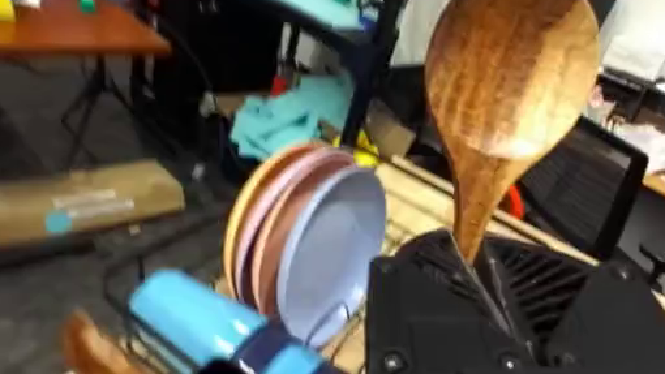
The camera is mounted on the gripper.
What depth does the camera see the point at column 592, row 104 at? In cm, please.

170.1 centimeters.

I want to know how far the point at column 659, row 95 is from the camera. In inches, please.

72.1 inches.

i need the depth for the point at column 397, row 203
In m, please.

0.733 meters.

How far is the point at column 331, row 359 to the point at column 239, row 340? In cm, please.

14.3 centimeters.

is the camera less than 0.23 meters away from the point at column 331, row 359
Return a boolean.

False

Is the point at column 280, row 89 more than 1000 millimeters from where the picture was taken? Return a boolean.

True

